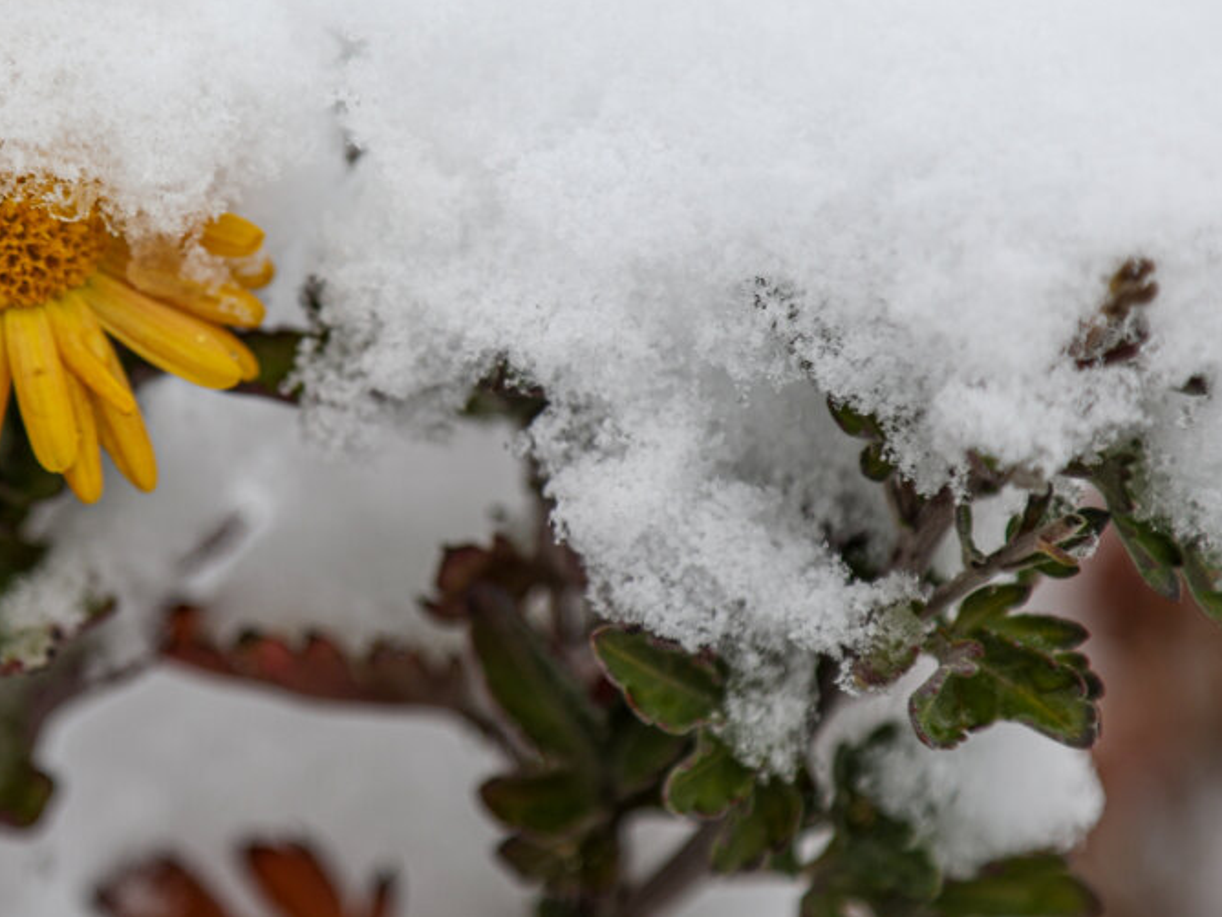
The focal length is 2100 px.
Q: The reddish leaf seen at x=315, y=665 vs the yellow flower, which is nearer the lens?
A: the yellow flower
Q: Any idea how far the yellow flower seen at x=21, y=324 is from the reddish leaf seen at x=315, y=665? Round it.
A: 0.06 m
